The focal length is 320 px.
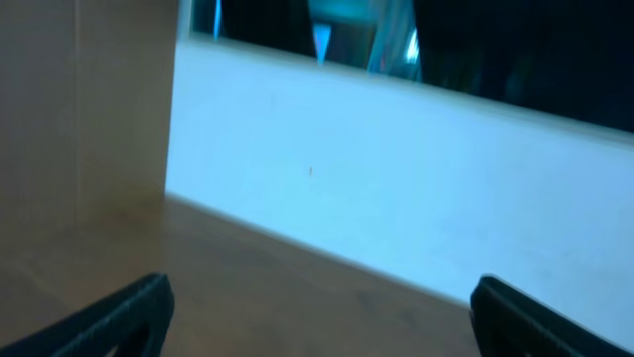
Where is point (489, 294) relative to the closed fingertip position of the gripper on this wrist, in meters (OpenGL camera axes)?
(0.047, 0.002, 0.008)

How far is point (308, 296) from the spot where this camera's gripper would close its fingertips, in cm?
48.3

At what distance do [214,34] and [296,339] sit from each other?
0.578m

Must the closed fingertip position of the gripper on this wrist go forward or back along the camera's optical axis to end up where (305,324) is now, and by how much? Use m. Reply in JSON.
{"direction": "forward", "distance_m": 0.394}

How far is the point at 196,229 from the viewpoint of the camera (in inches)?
26.01

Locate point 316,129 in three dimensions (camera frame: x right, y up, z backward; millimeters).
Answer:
(-8, 95, -615)

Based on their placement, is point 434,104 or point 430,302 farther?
point 430,302

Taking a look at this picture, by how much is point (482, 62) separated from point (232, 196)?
21.76 inches

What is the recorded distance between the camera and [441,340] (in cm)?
51.6

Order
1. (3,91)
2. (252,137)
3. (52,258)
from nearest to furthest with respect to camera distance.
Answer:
(3,91), (52,258), (252,137)

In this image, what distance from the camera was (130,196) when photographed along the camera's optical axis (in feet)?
2.265

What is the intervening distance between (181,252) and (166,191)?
252 millimetres

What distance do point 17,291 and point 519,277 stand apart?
0.778 metres

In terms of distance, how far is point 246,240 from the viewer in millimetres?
662

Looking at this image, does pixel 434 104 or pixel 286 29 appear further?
pixel 286 29

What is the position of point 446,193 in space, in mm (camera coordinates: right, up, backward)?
(224, -26, -572)

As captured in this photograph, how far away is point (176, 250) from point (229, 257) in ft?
0.309

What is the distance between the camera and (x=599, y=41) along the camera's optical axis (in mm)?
468

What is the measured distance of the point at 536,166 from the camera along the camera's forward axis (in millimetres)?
516

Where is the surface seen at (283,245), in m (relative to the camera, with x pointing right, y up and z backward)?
(-0.077, -0.138, -0.676)

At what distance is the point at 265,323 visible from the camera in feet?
1.551

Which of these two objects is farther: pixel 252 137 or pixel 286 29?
pixel 252 137

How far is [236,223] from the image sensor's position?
715 mm

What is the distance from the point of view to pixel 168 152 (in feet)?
2.444

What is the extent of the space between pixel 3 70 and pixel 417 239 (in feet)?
2.265

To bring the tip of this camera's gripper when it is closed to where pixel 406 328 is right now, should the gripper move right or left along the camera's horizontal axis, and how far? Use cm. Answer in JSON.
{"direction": "right", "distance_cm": 14.2}

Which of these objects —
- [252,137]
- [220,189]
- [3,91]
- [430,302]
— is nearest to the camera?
[3,91]
